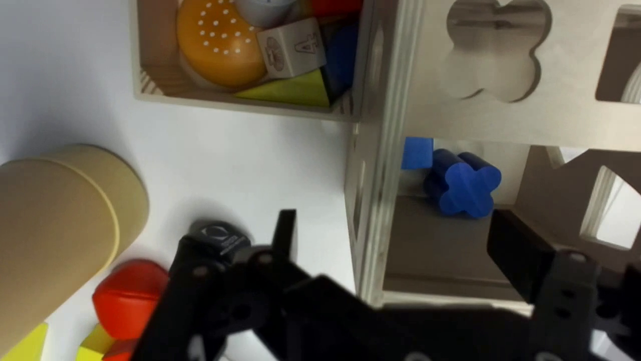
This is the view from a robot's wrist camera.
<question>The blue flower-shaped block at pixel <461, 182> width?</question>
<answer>4.4cm</answer>
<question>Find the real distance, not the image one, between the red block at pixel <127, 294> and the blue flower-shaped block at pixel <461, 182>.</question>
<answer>25.4cm</answer>
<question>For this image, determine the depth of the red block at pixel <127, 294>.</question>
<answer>27.5cm</answer>
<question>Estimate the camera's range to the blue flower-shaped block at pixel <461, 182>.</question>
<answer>24.5cm</answer>
